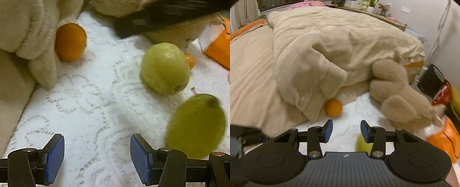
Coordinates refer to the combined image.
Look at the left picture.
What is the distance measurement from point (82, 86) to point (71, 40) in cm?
5.0

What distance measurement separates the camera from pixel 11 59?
19.9 cm

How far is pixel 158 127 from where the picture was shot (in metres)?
0.252

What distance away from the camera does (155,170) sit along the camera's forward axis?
101 mm

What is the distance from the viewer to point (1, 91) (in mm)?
182

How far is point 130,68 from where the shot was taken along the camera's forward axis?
0.303 m

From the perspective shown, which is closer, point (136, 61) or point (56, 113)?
point (56, 113)

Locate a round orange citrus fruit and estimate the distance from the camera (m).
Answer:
(70, 42), 0.246 m

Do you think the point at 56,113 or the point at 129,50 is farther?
the point at 129,50

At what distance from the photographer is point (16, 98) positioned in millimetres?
194

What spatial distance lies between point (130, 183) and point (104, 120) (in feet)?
0.215

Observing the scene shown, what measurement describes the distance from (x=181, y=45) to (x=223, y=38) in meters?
0.115

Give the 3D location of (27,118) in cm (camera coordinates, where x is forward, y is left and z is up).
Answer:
(19.4, 7.4, -2.2)

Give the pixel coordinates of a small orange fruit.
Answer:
(191, 60)

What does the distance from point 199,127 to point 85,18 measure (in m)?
0.249

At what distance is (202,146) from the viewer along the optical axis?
203 millimetres

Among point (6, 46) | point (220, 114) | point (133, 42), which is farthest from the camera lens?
point (133, 42)

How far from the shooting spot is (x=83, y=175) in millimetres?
176

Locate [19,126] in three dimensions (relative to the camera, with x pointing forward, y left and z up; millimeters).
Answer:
(185, 78, -28)
